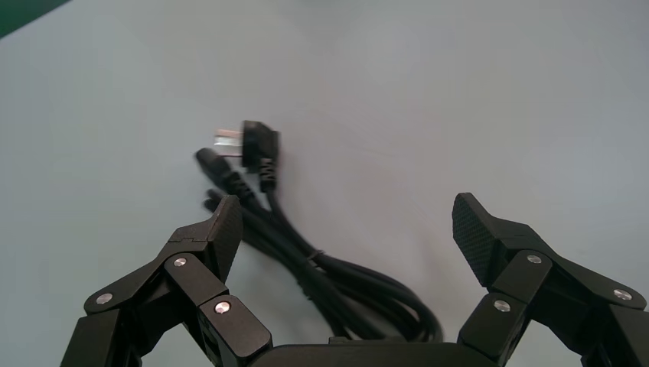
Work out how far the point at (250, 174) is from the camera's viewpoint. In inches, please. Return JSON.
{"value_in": 10.5}
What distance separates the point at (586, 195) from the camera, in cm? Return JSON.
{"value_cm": 24.9}
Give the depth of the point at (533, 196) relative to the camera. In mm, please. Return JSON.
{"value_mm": 252}
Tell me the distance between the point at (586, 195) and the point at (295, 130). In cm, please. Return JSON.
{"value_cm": 23.4}
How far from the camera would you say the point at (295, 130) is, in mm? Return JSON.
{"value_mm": 288}
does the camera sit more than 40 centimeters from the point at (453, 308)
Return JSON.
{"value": false}
